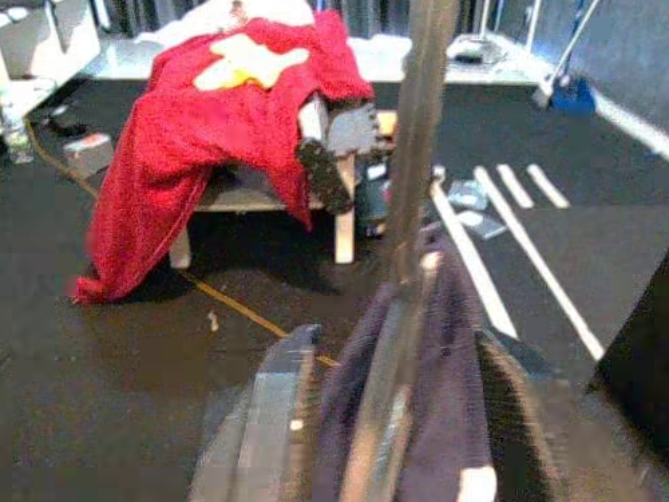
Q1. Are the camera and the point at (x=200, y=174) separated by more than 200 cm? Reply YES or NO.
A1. NO

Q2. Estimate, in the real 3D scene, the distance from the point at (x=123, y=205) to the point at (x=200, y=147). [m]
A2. 0.220

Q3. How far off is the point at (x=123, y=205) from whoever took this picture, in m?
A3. 1.209

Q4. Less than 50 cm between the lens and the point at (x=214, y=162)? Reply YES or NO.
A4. NO

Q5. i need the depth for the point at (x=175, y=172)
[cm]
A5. 115.5

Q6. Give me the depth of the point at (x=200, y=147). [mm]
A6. 1156

